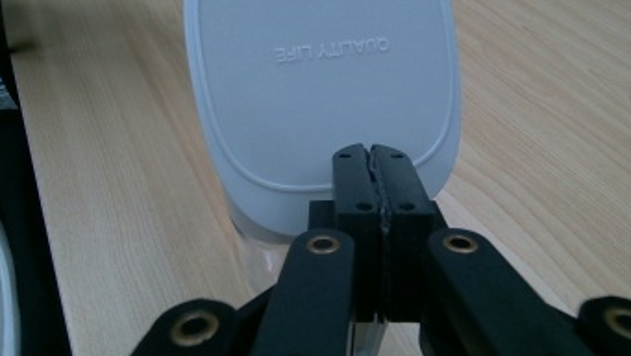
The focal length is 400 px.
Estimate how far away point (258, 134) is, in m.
0.11
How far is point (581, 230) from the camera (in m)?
0.24
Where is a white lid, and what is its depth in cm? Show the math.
Position in the image: (319, 32)
Edge pixels: (196, 92), (455, 52)
Size in the image = √((455 - 196)² + (92 - 52)²) = 262 px
Real size ≈ 7.5 cm
Distance = focal length × real size / size in the image = 400 × 7.5 / 262 = 11.5 cm
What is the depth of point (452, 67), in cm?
12.1
